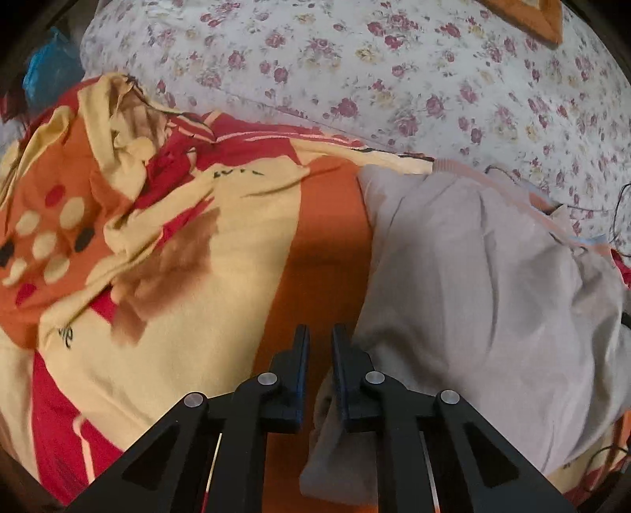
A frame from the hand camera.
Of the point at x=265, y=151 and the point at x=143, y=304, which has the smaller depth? the point at x=143, y=304
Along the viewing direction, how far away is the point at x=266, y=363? approx. 122 mm
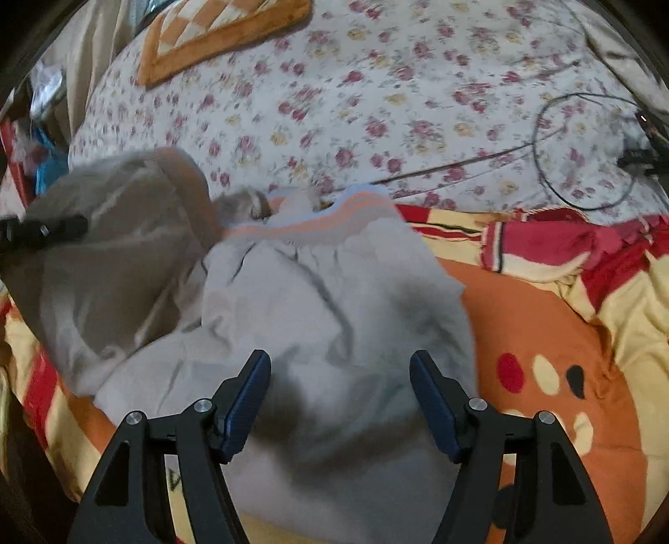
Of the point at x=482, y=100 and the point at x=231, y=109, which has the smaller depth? the point at x=482, y=100
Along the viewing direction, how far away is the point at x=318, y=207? approx. 278 mm
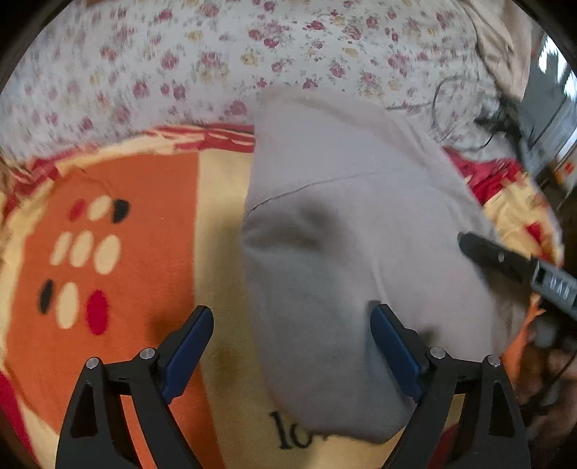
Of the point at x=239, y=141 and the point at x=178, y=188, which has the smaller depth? the point at x=178, y=188
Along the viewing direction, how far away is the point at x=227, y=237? approx. 163 mm
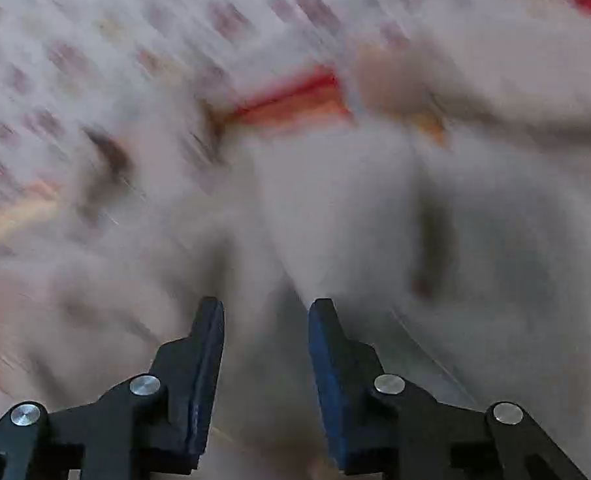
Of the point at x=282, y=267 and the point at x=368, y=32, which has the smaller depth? the point at x=282, y=267
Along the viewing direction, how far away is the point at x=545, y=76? approx. 137 mm
